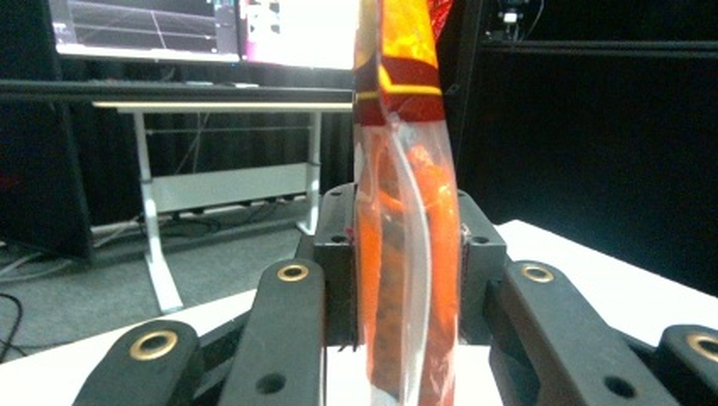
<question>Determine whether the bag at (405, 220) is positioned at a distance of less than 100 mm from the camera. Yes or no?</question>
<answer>Yes</answer>
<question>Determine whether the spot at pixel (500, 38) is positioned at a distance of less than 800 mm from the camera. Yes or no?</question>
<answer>No</answer>
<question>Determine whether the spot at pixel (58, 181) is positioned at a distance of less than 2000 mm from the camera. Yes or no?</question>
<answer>Yes</answer>
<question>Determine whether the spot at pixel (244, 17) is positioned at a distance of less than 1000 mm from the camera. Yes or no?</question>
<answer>No</answer>
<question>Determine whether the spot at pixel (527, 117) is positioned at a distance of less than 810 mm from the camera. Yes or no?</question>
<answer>No</answer>
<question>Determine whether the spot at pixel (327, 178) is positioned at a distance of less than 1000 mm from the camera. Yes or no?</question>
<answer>No</answer>
